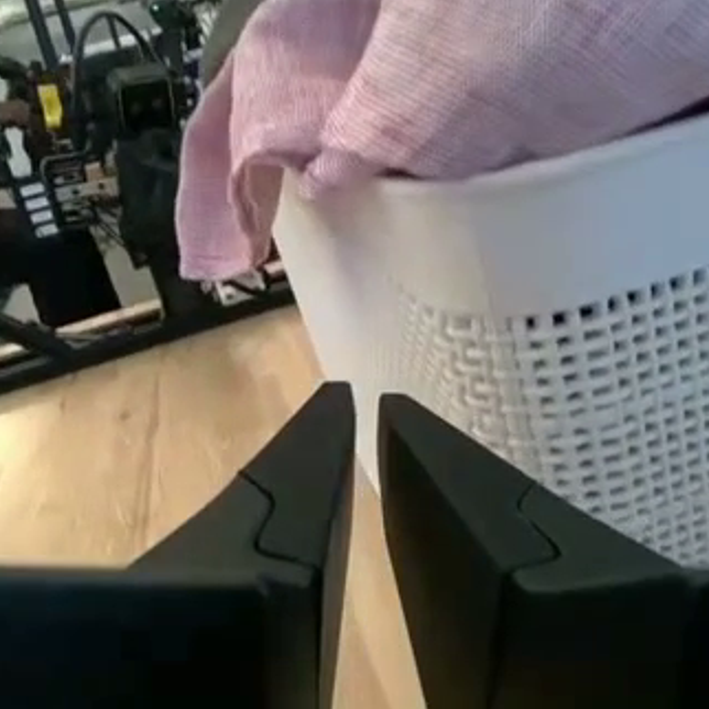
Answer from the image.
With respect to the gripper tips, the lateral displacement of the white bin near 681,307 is 58mm right.
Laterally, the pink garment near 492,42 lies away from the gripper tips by 19mm right.
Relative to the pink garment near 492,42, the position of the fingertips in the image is lower.
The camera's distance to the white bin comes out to 125mm.
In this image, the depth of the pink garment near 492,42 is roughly 104mm.
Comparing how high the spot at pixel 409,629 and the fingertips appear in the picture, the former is lower.
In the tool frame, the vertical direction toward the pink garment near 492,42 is up.
